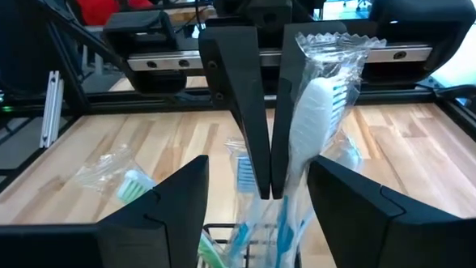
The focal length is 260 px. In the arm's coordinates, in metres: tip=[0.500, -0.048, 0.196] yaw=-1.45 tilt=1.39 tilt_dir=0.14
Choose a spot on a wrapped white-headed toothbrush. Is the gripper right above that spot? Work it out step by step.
Wrapped white-headed toothbrush: pixel (318, 108)
Going straight down, the gripper lands at: (263, 174)
Error right in the picture ≈ 0.021 m
Error up in the picture ≈ -0.002 m
Picture right, in the arm's axes = (cos(yaw), sin(yaw)) = (cos(-1.45), sin(-1.45)) = (0.121, -0.993)
Picture up, in the arm's axes = (-sin(yaw), cos(yaw)) = (0.993, 0.121)
Move = error right · picture right + error up · picture up = 0.021 · (0.121, -0.993) + (-0.002) · (0.993, 0.121) = (0.001, -0.021) m
Goal = tip + move = (0.500, -0.048) + (0.001, -0.021) = (0.501, -0.069) m
Distance to move = √(0.001² + (-0.021)²) = 0.021 m
Lined up (within 0.02 m)? 0.021 ≥ 0.02, so no
